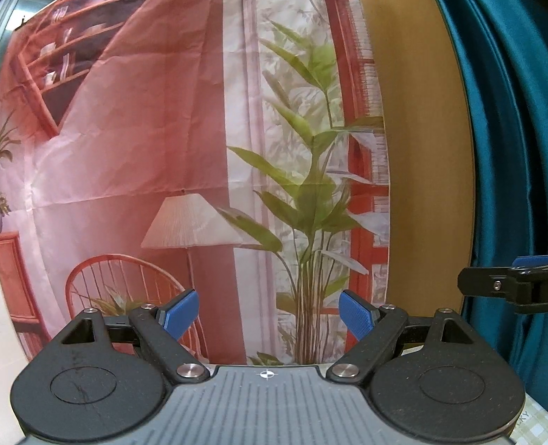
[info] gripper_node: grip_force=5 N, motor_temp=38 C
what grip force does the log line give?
5 N
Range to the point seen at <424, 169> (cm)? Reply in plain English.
Somewhere near 62.5 cm.
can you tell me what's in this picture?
a black gripper with blue pads is in front of a printed backdrop showing a tall leafy plant, a lamp and a red chair, with a teal curtain on the right.
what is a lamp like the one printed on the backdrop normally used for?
lighting up a room
